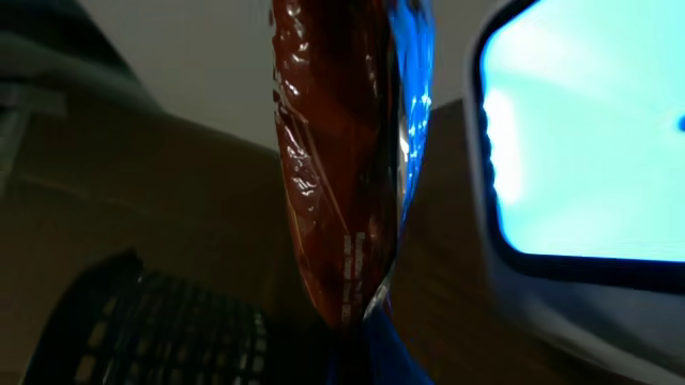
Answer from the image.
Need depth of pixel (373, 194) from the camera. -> As far as I can tell, pixel (373, 194) is 7.1 centimeters from the camera.
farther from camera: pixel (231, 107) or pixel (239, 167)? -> Between pixel (231, 107) and pixel (239, 167), the greater distance from the camera belongs to pixel (239, 167).
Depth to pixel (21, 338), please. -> Pixel (21, 338) has a depth from the camera of 70.6 centimeters.
